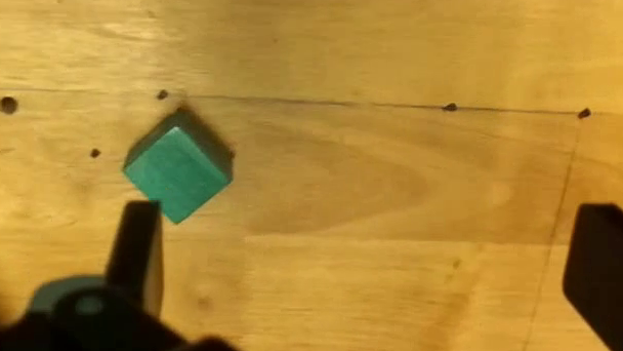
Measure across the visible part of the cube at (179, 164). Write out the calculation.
True size ≈ 4.5 cm
Edges: (150, 131), (210, 199)
Apparent size = √((210 - 150)² + (199 - 131)²) = 91 px
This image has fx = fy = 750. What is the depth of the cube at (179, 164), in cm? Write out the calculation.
Distance = focal length × true size / apparent size = 750 × 4.5 / 91 = 37.1 cm
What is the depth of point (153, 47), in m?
0.37
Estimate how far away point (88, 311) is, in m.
0.11
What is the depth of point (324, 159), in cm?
39.0
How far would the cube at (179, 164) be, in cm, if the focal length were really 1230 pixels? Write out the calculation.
Distance = focal length × true size / apparent size = 1230 × 4.5 / 91 = 60.8 cm
